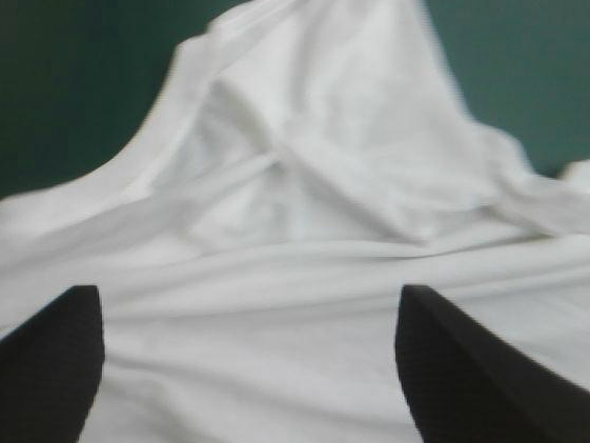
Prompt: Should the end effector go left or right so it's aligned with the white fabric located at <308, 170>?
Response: right

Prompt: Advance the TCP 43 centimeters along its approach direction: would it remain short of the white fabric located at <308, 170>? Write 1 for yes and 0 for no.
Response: 0

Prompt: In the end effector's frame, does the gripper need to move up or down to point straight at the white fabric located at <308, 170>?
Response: down

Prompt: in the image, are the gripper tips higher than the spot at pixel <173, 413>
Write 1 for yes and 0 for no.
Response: 1

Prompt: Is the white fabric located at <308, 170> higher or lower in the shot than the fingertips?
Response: higher

